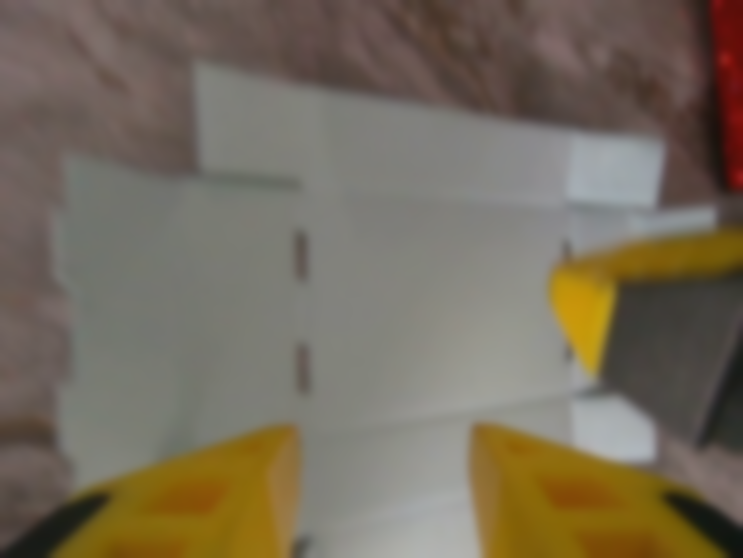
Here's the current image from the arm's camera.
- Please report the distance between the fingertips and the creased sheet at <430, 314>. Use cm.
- 12.1 centimetres.
